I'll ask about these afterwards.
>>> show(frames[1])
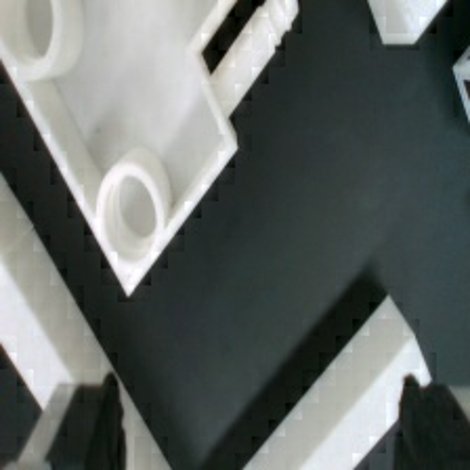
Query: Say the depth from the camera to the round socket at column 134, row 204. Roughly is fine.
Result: Approx. 7 inches.
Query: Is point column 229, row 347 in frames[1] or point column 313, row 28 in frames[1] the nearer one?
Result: Point column 313, row 28 in frames[1].
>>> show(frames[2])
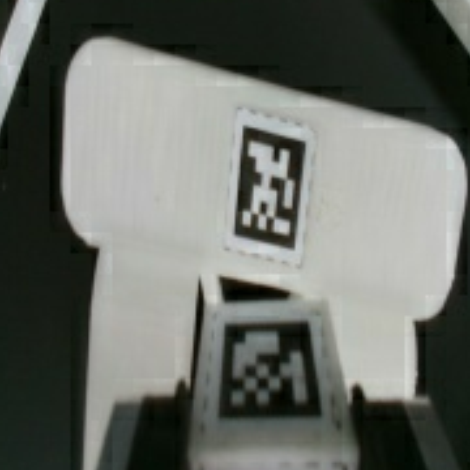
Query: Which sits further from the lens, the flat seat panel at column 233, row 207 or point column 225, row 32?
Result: Point column 225, row 32.
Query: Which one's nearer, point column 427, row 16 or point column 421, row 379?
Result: Point column 427, row 16.
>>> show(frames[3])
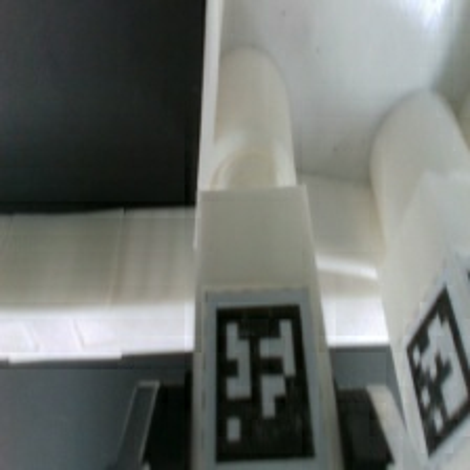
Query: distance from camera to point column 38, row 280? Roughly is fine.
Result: Approx. 6 inches.
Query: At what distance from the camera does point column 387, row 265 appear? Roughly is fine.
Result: Approx. 5 inches.
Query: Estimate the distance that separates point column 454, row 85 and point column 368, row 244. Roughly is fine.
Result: Approx. 2 inches.
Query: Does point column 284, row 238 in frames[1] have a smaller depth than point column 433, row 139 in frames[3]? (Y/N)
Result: N.
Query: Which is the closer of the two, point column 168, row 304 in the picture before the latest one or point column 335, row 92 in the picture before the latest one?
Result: Point column 168, row 304 in the picture before the latest one.
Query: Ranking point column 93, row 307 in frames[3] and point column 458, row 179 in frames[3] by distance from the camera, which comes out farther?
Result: Point column 93, row 307 in frames[3].
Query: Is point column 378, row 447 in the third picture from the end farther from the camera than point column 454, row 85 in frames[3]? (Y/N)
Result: Y.
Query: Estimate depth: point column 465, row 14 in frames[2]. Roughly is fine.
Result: Approx. 8 inches.
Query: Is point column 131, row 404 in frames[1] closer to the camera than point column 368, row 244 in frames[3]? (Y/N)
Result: N.
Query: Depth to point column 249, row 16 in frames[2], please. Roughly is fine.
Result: Approx. 8 inches.
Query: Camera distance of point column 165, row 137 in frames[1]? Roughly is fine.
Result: Approx. 7 inches.
